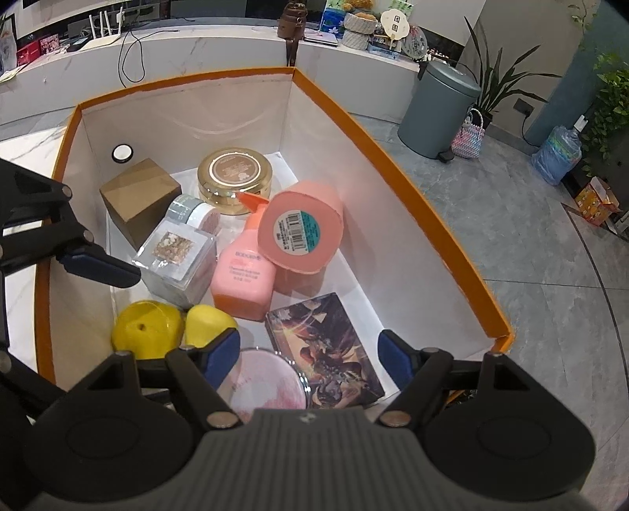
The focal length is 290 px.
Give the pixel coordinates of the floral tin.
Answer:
(267, 379)

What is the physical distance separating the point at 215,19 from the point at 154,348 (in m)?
1.572

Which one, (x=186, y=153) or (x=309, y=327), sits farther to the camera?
(x=186, y=153)

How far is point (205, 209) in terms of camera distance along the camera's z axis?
0.732 feet

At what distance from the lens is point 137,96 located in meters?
0.193

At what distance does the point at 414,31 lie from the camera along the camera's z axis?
3.308 feet

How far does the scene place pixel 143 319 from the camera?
174 mm

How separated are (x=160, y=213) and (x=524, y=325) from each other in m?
1.089

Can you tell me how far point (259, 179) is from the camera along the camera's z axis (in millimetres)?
269

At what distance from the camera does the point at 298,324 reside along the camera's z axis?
21.1 cm

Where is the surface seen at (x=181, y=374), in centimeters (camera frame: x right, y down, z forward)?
(-3.8, 3.2, 7.7)

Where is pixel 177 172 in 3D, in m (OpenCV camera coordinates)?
(-0.142, -0.099, 0.285)

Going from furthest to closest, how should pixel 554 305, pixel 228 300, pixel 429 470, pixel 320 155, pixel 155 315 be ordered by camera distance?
1. pixel 554 305
2. pixel 320 155
3. pixel 228 300
4. pixel 155 315
5. pixel 429 470

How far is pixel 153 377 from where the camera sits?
0.082 metres

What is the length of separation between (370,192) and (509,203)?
53.41 inches

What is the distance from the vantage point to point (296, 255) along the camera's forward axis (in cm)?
20.6

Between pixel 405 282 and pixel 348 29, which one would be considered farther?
pixel 348 29

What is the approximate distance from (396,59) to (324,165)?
3.953 ft
